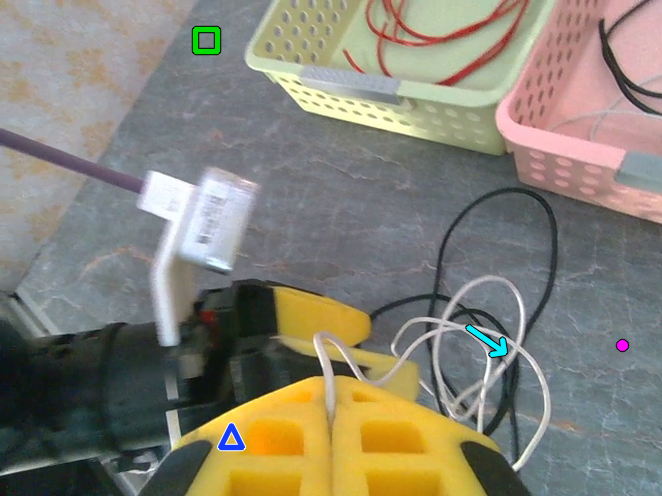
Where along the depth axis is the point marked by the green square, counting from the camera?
Depth: 49.3 centimeters.

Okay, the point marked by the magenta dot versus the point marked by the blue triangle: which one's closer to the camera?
The point marked by the blue triangle is closest.

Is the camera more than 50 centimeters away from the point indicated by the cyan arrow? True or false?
False

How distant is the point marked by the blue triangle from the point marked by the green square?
About 53.2 centimeters, straight-line.

